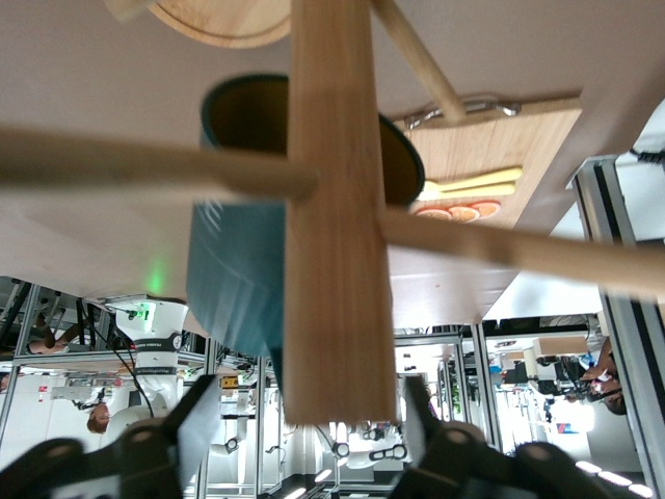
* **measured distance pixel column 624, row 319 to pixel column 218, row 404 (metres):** 0.467
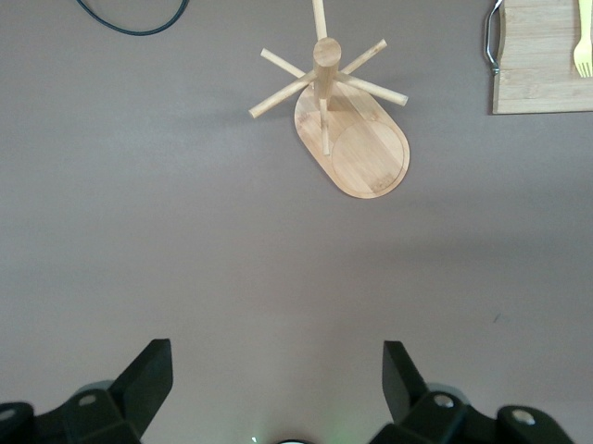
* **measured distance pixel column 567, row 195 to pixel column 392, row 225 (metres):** 0.299
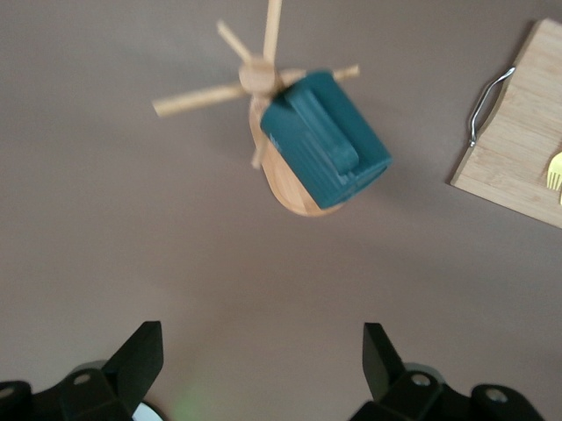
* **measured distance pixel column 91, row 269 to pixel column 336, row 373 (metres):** 0.483
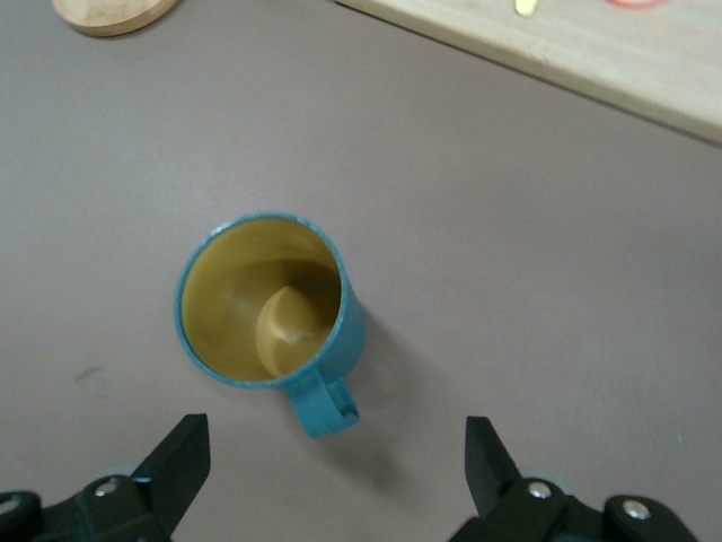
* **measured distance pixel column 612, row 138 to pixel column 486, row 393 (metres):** 0.200
